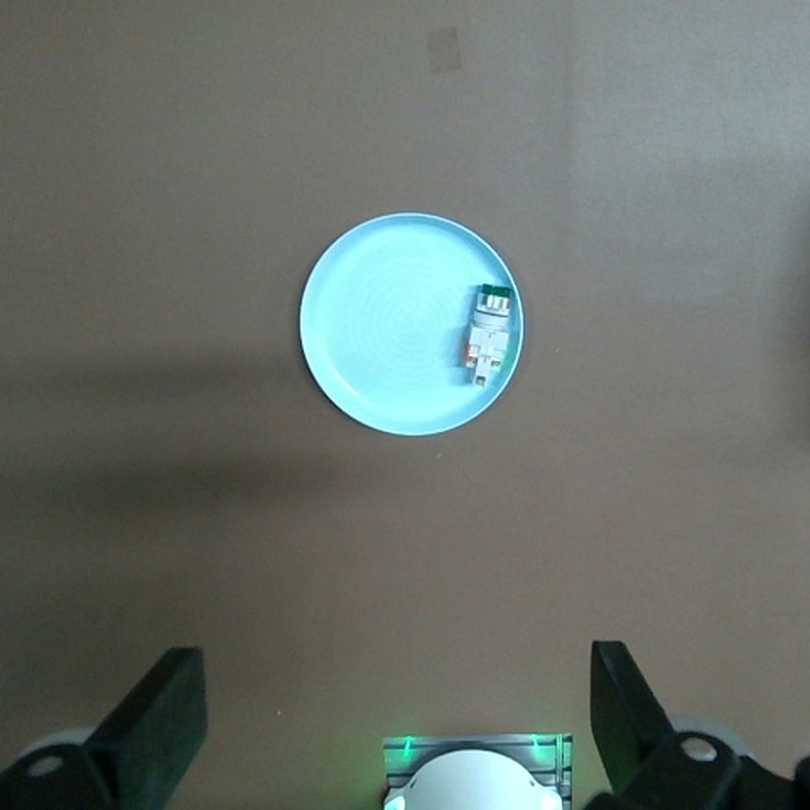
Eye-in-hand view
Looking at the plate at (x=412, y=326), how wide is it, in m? 0.188 m.
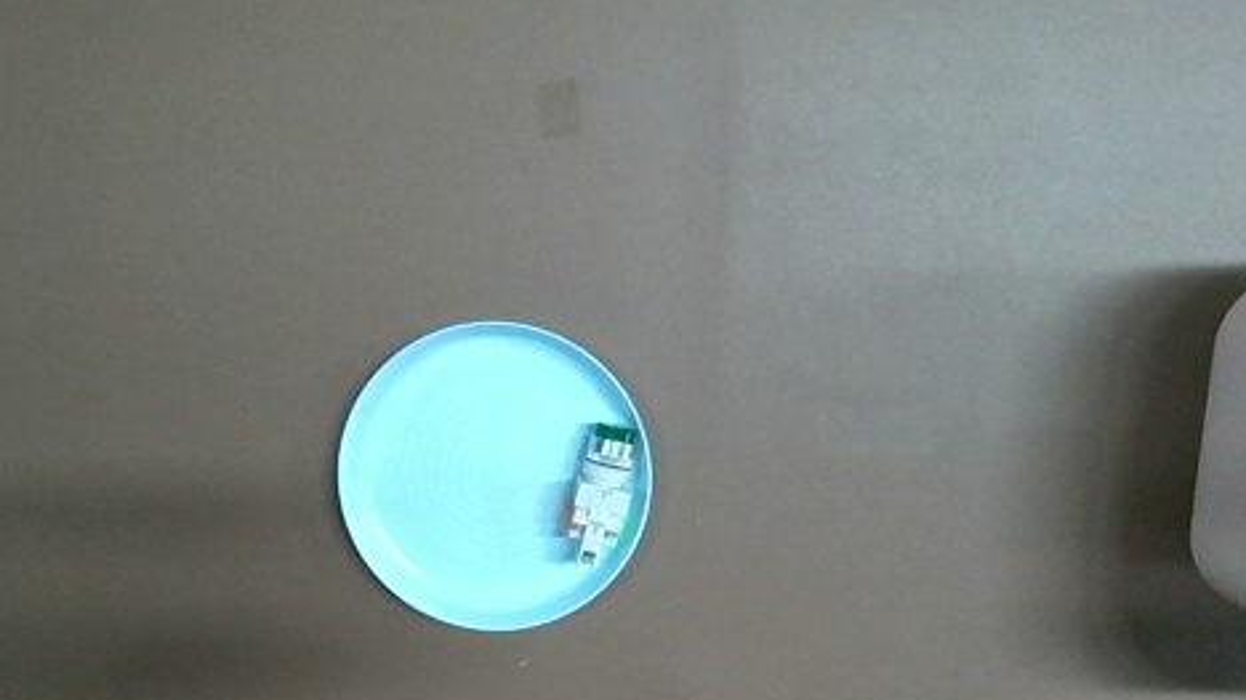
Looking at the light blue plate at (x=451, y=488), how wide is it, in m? 0.189 m.
